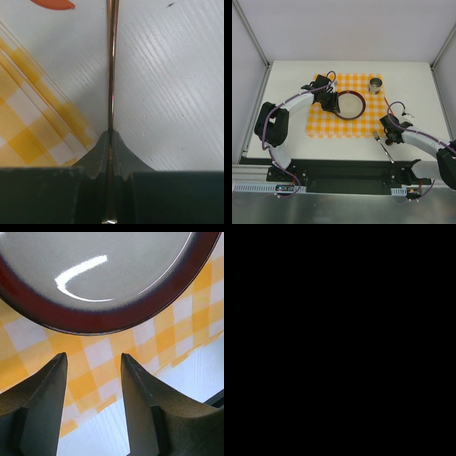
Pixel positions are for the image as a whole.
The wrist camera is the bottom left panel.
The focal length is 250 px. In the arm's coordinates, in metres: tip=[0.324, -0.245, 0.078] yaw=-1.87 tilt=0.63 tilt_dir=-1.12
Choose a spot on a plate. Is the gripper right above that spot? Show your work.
Plate: at (82, 317)
Spot straight below the gripper: (69, 333)
Gap right in the image ≈ 0.014 m
Gap up in the image ≈ 0.008 m
Image right, in the arm's axes = (cos(yaw), sin(yaw)) = (cos(-1.87), sin(-1.87)) = (-0.295, -0.956)
Image up, in the arm's axes = (-sin(yaw), cos(yaw)) = (0.956, -0.295)
Move = gap right × image right + gap up × image up = 0.014 × (-0.295, -0.956) + 0.008 × (0.956, -0.295) = (0.004, -0.016) m
Target = tip + move = (0.324, -0.245) + (0.004, -0.016) = (0.328, -0.261) m
Length of the move = √(0.004² + (-0.016)²) = 0.016 m
Lined up (within 0.02 m)? 0.016 < 0.02, so yes
